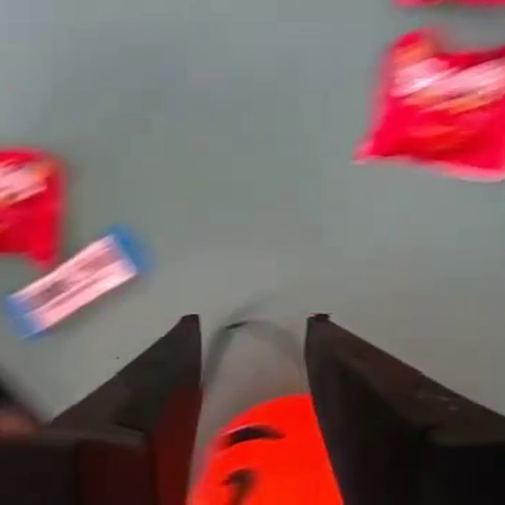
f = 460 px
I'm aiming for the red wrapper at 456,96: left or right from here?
Right.
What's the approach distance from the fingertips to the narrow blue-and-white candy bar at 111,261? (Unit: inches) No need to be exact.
About 7 inches.
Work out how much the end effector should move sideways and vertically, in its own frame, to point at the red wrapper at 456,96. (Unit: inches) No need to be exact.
Right 5 inches / up 2 inches.
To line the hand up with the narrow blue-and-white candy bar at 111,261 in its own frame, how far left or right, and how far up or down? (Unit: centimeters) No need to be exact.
Left 8 centimeters / down 5 centimeters.
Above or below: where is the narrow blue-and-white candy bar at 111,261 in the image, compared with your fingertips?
Above.
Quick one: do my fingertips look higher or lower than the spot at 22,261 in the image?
Lower.
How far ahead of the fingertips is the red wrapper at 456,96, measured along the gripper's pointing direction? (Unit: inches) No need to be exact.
About 7 inches.
